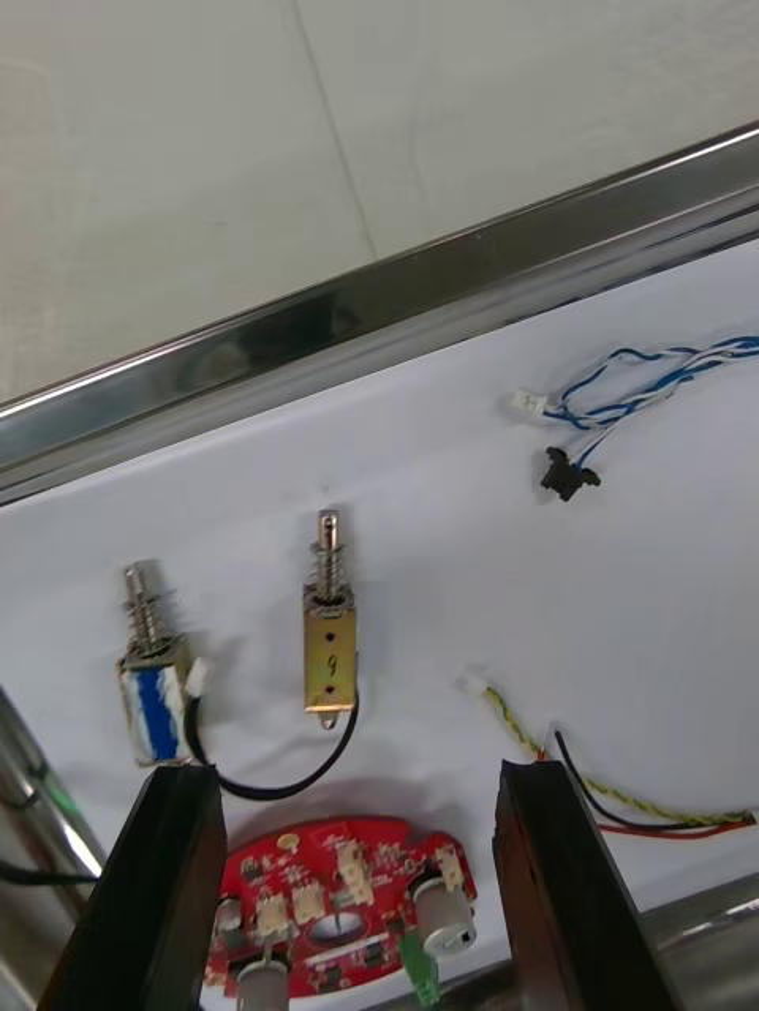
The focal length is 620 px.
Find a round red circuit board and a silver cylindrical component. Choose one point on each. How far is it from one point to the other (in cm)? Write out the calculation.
Round red circuit board: pixel (336, 904), depth ~ 18.5 cm
Silver cylindrical component: pixel (441, 921), depth ~ 17.6 cm
Difference across the image ~ 3.1 cm
Depth difference = 18.5 - 17.6 = 0.9 cm
Total distance = sqrt(difference across the image**2 + depth difference**2) = sqrt(3.1**2 + 0.9**2) = 3.2 cm
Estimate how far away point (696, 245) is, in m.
0.153
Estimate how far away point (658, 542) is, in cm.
17.7
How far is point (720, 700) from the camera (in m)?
0.196
